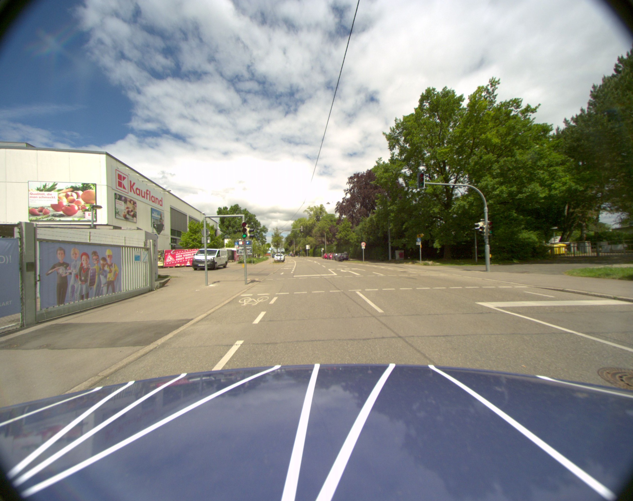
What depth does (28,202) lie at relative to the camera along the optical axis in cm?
2013

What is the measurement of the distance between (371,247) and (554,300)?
2937cm

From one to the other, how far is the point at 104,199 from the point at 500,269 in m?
34.6

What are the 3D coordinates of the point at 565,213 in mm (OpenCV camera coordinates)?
(37374, -5870, 33533)

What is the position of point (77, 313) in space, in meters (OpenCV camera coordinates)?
(-6.91, 1.73, 6.38)

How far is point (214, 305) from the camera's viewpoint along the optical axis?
7.54 meters

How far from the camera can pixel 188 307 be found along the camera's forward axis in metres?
7.33

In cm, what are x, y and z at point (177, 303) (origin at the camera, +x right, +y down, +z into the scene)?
(-509, 181, 806)

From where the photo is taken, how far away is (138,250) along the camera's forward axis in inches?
371

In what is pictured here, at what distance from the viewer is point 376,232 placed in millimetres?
34343

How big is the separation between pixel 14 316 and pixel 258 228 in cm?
6884

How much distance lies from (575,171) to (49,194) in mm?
43794

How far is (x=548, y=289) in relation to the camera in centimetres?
891

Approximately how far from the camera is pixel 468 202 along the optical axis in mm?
20646

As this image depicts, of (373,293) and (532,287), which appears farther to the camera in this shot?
(532,287)

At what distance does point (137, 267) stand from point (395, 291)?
11966 mm

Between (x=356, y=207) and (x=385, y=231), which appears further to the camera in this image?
(x=356, y=207)

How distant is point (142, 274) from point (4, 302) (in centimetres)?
517

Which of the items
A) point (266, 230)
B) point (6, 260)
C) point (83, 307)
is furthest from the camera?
point (266, 230)

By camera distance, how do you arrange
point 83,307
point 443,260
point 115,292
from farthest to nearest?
point 443,260 → point 115,292 → point 83,307

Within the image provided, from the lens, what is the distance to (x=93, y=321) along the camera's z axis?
19.7 feet

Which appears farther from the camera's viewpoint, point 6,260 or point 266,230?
point 266,230

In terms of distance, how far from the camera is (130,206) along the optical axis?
2477 centimetres
